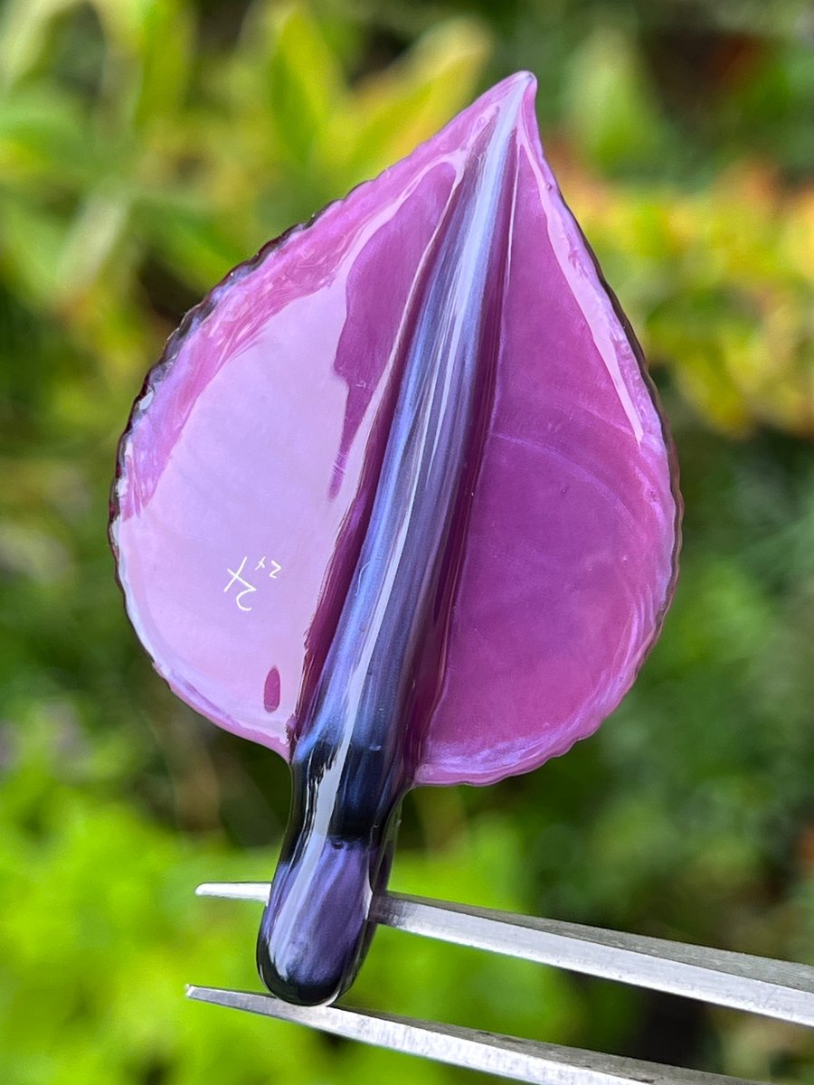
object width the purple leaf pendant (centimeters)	3.7
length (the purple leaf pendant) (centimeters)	6.1
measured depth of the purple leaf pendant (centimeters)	9.5
